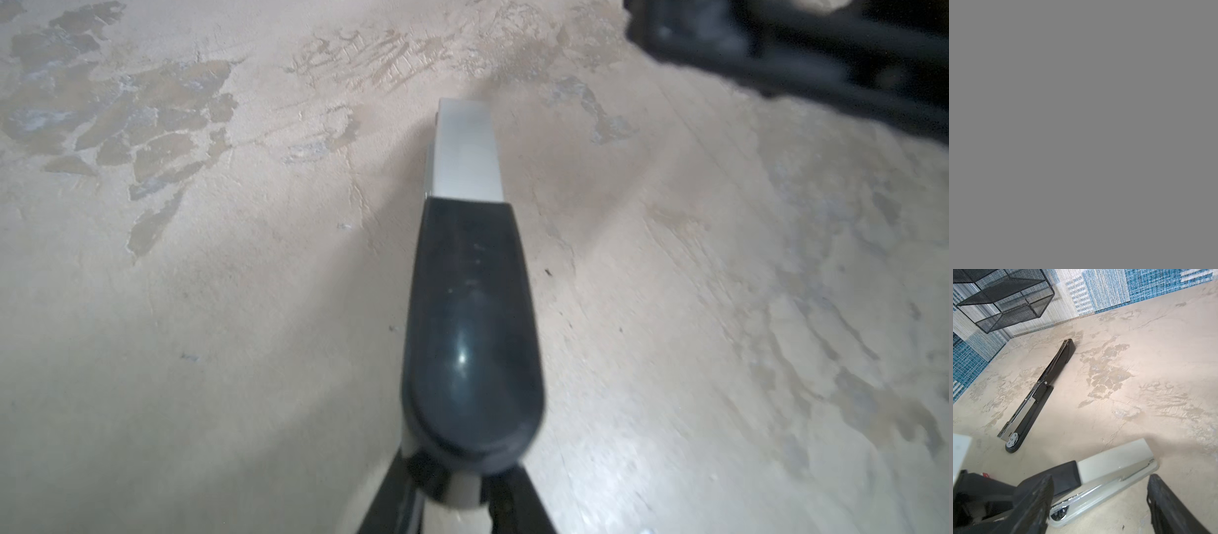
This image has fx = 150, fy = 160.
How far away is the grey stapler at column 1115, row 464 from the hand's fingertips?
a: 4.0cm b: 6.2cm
b
